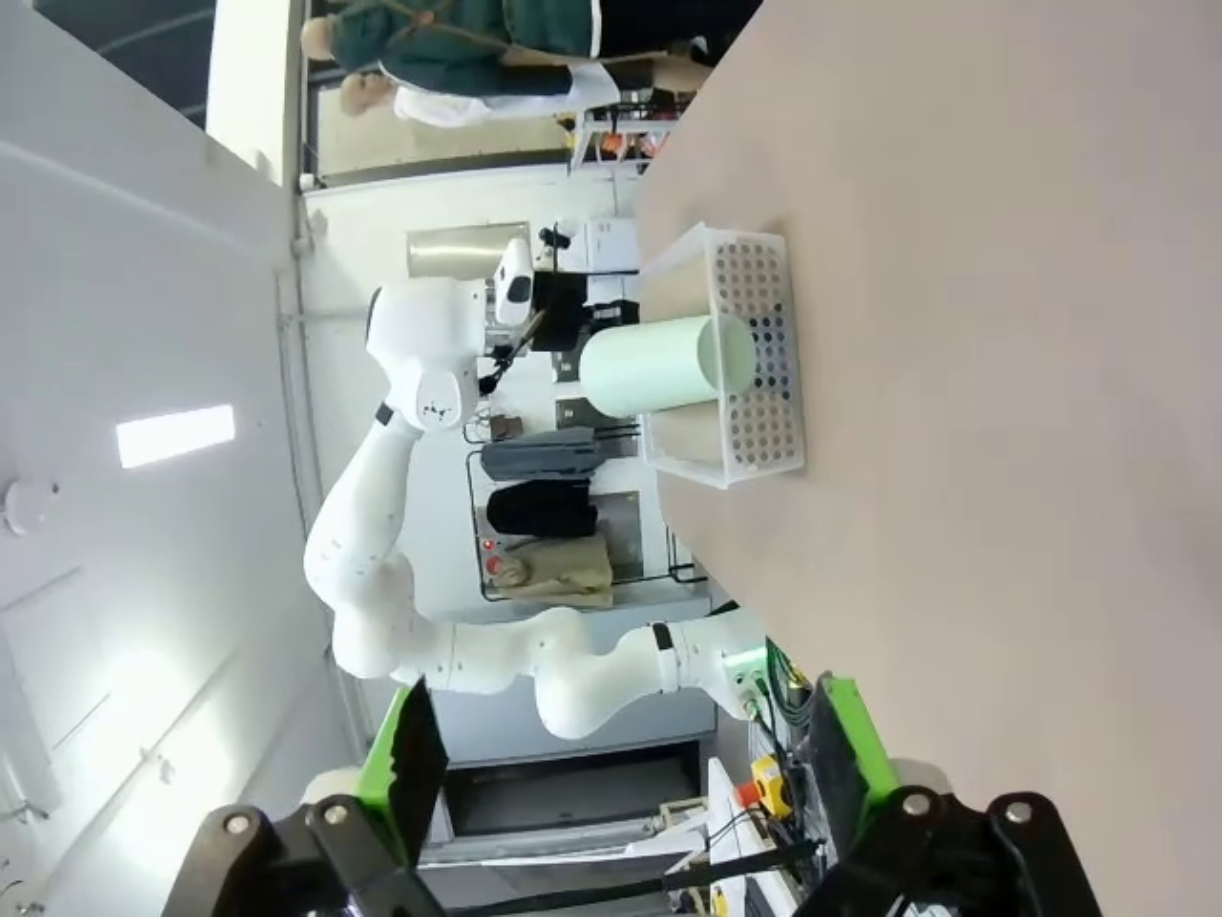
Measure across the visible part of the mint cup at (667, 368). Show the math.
Actual span ≈ 7.2 cm
Edge pixels: (660, 321), (673, 407)
Apparent span = √((673 − 660)² + (407 − 321)²) = 87 px
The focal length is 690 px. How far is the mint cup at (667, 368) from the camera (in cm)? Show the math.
Distance = focal length × actual span ÷ apparent span = 690 × 7.2 ÷ 87 = 57.1 cm
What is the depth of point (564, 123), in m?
3.255
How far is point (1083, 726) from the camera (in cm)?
24.8
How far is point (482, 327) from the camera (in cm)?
70.0
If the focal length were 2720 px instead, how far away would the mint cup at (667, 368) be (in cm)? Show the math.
Distance = focal length × actual span ÷ apparent span = 2720 × 7.2 ÷ 87 = 225.1 cm
